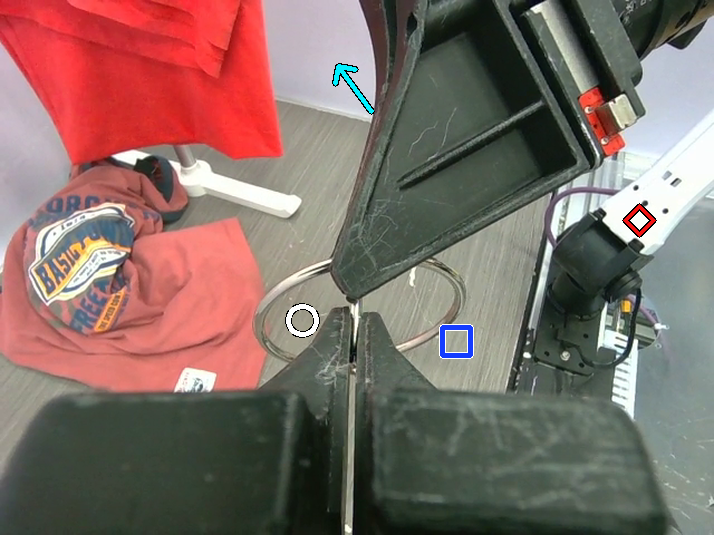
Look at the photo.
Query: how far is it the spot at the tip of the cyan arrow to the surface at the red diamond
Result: 0.569 metres
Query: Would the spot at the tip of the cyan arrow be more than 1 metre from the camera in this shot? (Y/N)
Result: N
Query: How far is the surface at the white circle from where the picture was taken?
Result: 0.562 metres
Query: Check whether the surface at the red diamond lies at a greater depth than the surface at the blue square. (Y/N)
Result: N
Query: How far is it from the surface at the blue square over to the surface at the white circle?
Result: 0.195 metres
